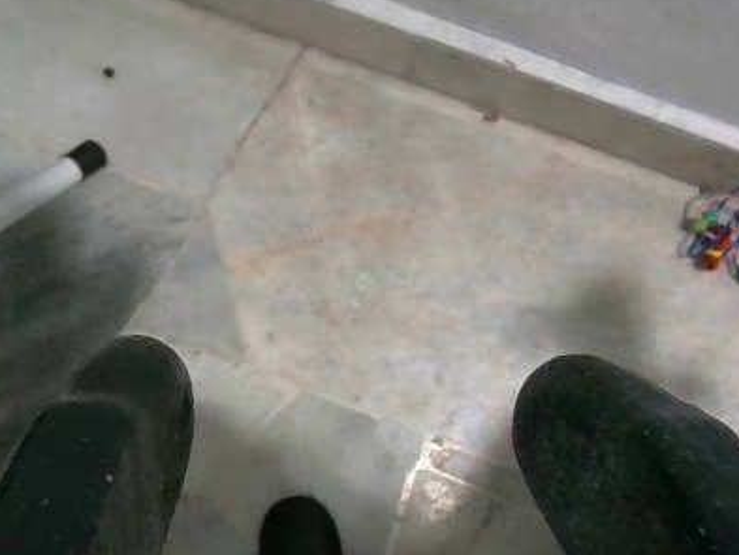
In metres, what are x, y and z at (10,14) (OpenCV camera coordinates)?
(-0.324, -0.238, 0.677)

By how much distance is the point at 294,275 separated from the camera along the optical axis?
2.169 ft

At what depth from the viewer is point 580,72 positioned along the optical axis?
62.5 cm

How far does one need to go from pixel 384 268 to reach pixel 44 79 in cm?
34.6

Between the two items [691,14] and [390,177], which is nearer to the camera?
[691,14]

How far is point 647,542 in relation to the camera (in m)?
0.071

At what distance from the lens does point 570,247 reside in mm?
692

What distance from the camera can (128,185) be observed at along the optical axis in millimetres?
659

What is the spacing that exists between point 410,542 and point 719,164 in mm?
403

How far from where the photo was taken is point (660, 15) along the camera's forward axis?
1.748 ft

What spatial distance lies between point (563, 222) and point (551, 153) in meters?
0.064

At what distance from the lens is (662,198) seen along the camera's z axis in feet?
2.319

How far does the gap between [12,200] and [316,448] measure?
1.050 ft

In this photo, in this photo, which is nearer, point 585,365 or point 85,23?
point 585,365

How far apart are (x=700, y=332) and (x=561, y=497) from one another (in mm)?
653

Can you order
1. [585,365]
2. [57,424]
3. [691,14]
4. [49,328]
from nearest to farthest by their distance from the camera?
[57,424]
[585,365]
[691,14]
[49,328]

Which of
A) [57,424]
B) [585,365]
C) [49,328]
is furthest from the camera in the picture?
[49,328]

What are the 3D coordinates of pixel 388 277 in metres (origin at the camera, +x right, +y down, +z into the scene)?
(0.015, 0.001, 0.670)

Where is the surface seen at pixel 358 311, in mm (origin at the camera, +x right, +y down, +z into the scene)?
(-11, 30, 662)

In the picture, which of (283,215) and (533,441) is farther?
(283,215)

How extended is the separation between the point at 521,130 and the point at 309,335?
264 millimetres

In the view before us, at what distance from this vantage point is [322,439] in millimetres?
637

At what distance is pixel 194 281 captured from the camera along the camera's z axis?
2.133 feet
